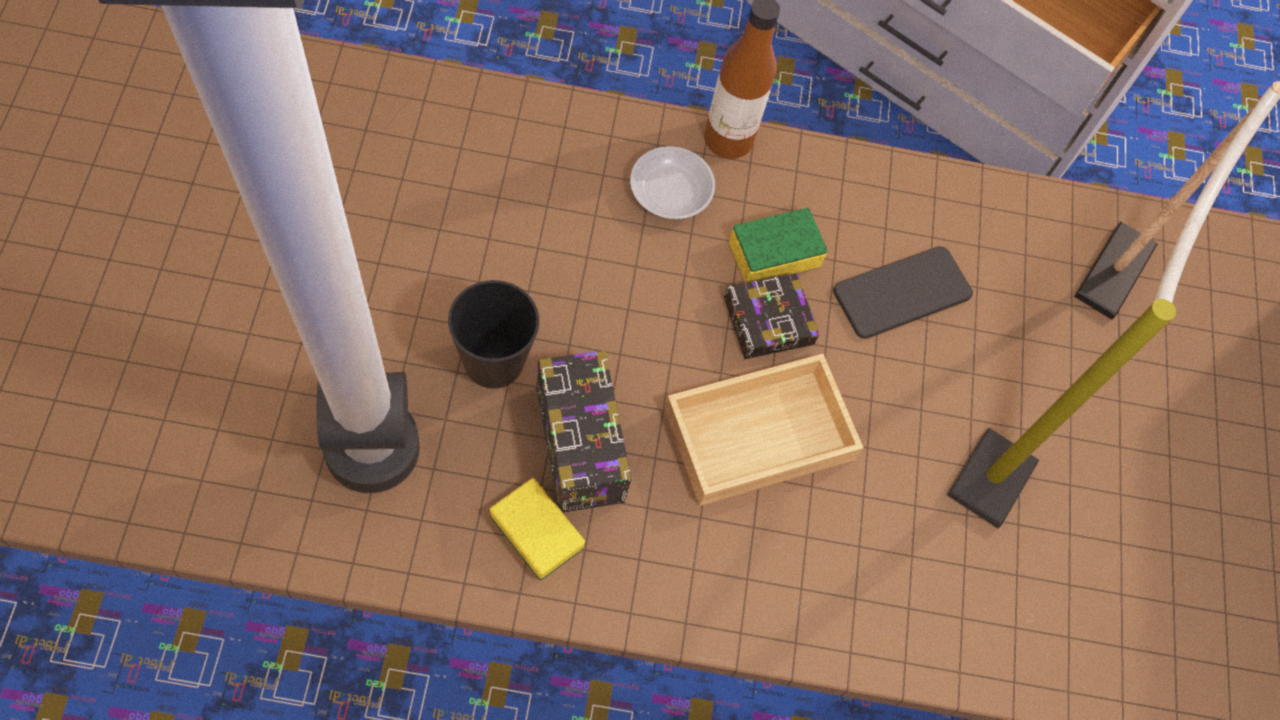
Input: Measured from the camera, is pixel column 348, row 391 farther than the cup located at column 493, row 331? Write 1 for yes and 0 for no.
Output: 0
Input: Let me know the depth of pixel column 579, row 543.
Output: Roughly 1.28 m from the viewpoint.
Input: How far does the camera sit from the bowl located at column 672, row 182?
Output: The camera is 1.50 m from the bowl located at column 672, row 182.
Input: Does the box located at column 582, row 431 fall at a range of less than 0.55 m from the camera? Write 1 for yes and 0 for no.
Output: 0
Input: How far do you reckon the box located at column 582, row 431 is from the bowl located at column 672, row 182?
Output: ~0.37 m
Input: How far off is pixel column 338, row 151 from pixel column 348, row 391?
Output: About 0.49 m apart.
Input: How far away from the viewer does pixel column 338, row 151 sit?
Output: The depth is 1.48 m.
